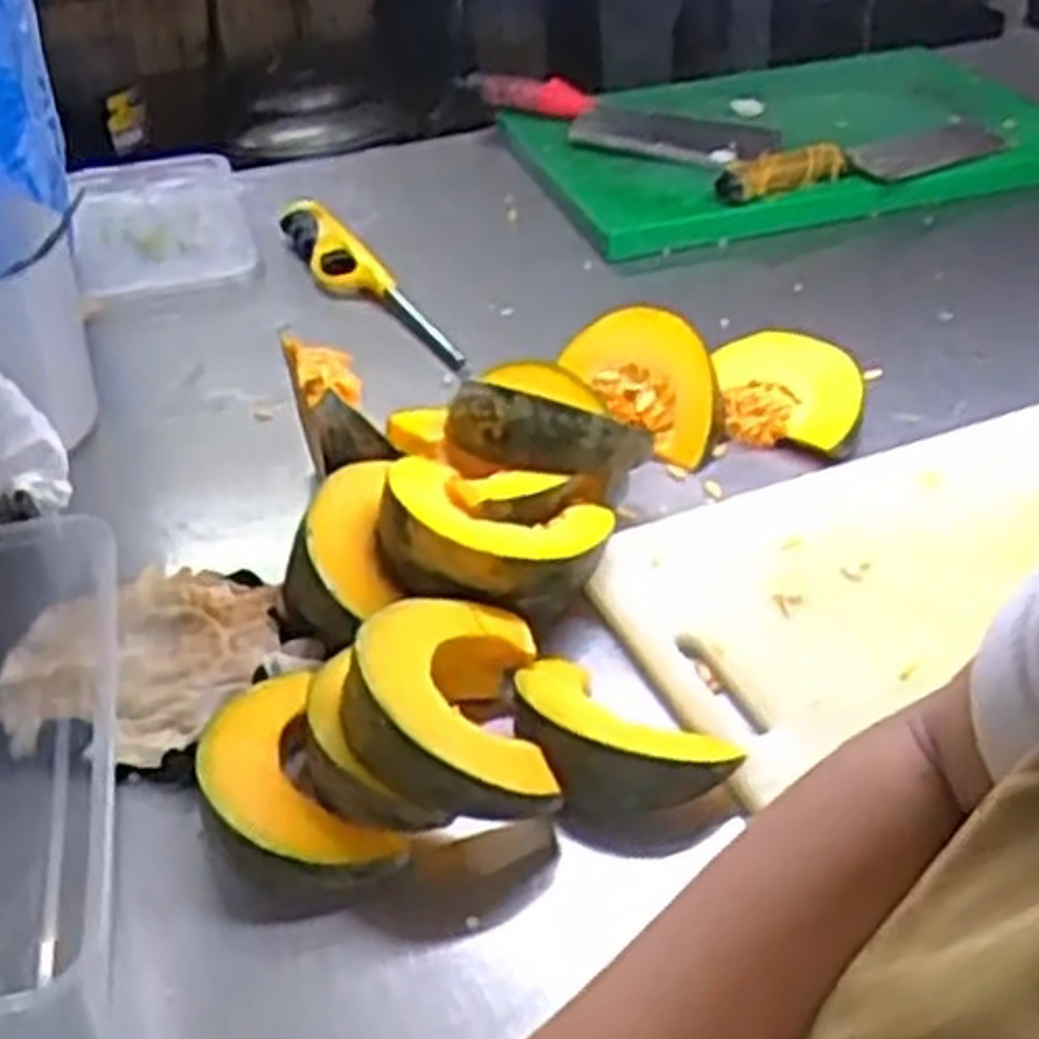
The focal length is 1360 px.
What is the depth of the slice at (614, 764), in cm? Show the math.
Edge pixels: (513, 714), (720, 819)
Actual size ≈ 10.4 cm
Size in pixels = √((720 - 513)² + (819 - 714)²) = 232 px
Depth = focal length · actual size / size in pixels = 1360 · 10.4 / 232 = 61.0 cm
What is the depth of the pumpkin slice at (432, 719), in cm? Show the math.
Edge pixels: (451, 600), (451, 818)
Actual size ≈ 9.8 cm
Size in pixels = 818 - 600 = 218 px
Depth = focal length · actual size / size in pixels = 1360 · 9.8 / 218 = 61.1 cm
